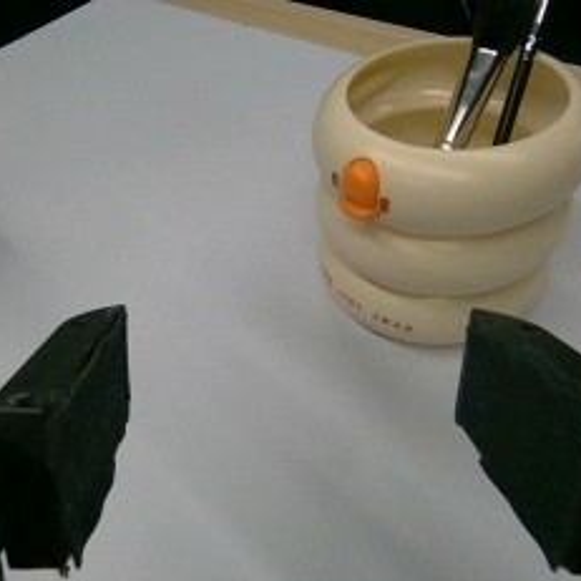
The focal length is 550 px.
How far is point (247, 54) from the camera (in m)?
0.455
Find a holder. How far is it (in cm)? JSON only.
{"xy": [448, 189], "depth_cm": 17.8}
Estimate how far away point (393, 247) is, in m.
0.203
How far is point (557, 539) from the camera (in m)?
0.073
